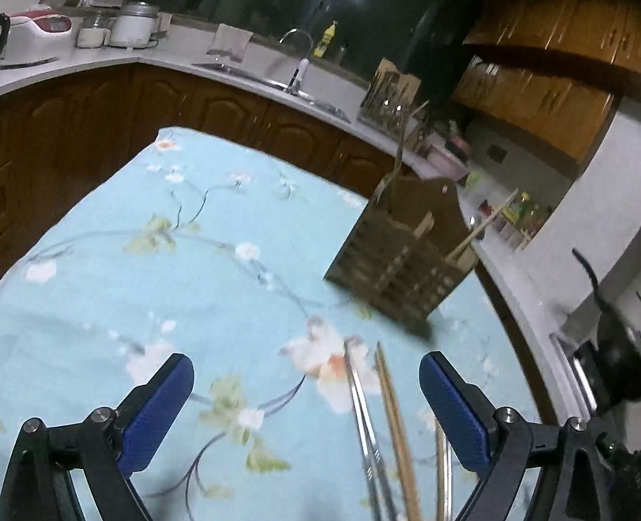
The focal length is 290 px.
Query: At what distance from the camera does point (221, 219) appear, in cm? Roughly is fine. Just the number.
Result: 36
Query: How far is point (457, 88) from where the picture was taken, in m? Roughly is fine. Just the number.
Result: 1.55
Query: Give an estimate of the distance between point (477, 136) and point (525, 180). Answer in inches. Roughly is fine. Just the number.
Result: 25
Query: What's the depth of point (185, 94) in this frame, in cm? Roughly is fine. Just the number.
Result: 105
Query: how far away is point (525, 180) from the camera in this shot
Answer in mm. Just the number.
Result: 1210
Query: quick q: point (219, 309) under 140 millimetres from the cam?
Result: nope
